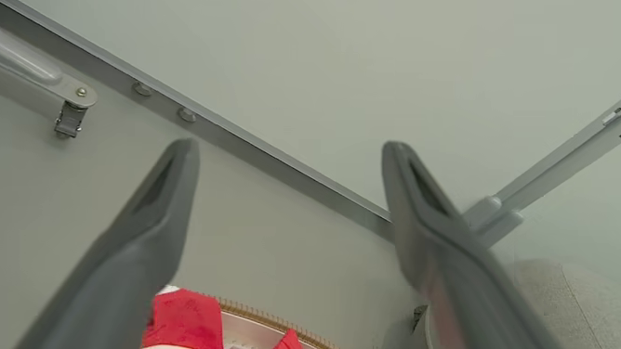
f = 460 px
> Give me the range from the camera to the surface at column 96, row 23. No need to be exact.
73 centimetres.
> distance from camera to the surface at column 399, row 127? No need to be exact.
85 centimetres.
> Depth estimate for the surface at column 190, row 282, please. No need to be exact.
68 centimetres.
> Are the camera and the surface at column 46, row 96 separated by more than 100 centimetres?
No.
